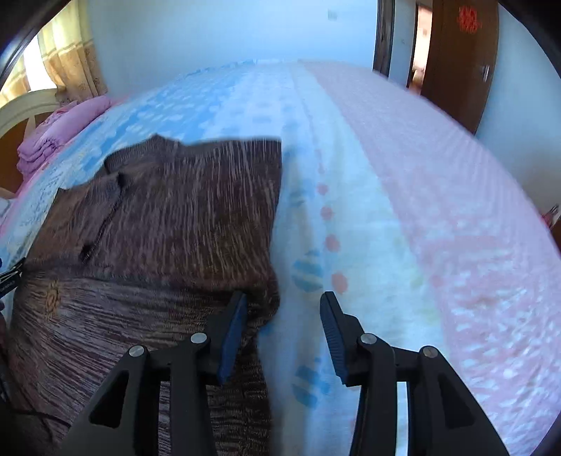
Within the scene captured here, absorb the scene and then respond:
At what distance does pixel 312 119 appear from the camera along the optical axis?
0.287m

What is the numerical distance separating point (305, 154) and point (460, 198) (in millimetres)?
193

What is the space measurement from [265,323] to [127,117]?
69.4cm

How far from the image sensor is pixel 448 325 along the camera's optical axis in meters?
0.109

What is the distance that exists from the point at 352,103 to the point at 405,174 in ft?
0.786

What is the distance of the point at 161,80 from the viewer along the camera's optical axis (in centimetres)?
138.5

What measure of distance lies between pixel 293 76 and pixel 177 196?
56.7cm

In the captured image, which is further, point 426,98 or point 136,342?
point 426,98

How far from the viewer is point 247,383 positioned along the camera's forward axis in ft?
0.317

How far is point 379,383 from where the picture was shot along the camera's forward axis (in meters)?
0.048

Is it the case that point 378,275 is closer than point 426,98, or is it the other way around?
point 378,275

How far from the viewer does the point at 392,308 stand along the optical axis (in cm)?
12.3

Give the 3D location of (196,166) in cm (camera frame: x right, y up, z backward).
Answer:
(-9.2, 8.1, -20.8)

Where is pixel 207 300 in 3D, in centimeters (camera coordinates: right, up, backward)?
(-4.7, -3.6, -12.5)

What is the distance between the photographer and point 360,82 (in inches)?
19.33

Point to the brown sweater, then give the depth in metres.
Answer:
(168, 228), 0.163 metres

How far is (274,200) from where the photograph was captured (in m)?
0.178

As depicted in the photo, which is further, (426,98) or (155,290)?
(426,98)
